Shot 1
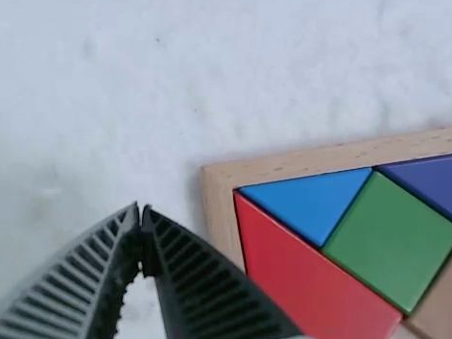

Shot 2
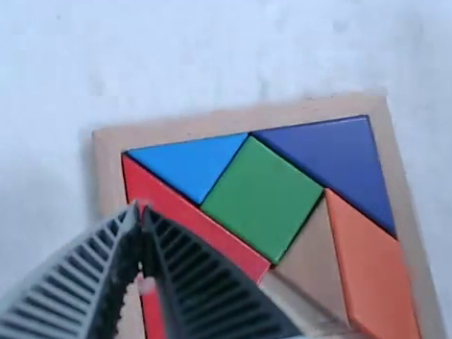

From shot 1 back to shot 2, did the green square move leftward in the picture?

yes

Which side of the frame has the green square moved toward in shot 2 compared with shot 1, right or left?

left

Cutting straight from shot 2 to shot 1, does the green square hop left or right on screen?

right

